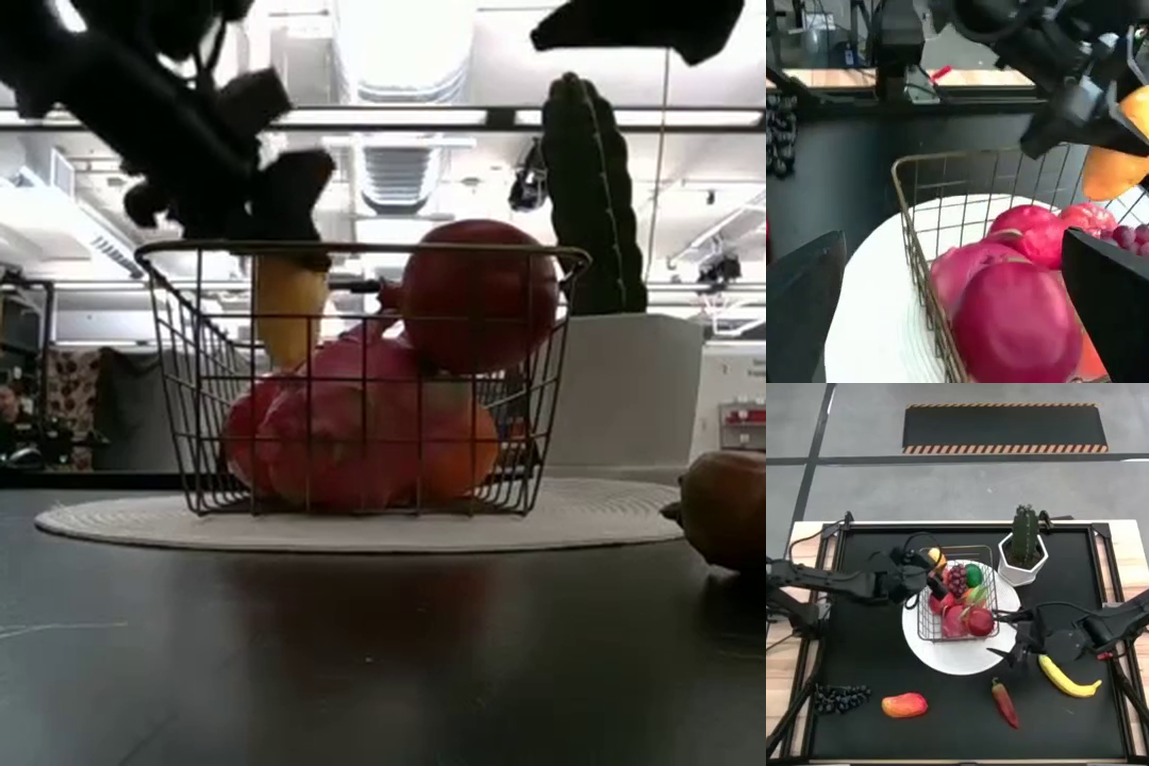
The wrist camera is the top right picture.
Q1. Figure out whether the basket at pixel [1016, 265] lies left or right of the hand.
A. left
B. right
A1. B

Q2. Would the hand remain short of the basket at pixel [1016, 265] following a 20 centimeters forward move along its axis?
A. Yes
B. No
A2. B

